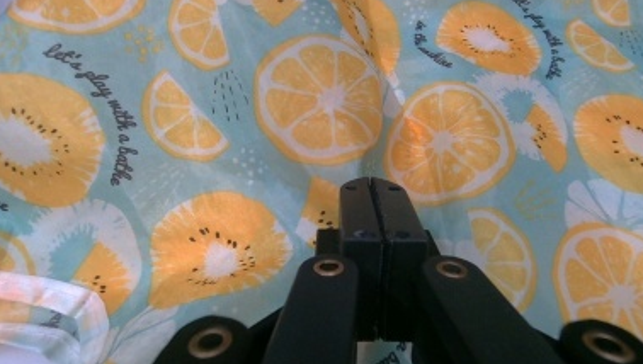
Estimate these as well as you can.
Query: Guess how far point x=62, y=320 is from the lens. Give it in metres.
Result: 0.098 m
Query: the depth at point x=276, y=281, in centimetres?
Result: 10.3 cm
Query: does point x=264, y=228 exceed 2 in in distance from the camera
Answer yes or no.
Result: Yes
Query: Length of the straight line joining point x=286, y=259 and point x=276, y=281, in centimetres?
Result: 0.8 cm
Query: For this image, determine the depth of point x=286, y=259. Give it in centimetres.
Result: 10.8 cm
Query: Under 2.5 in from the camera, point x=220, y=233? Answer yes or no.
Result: No
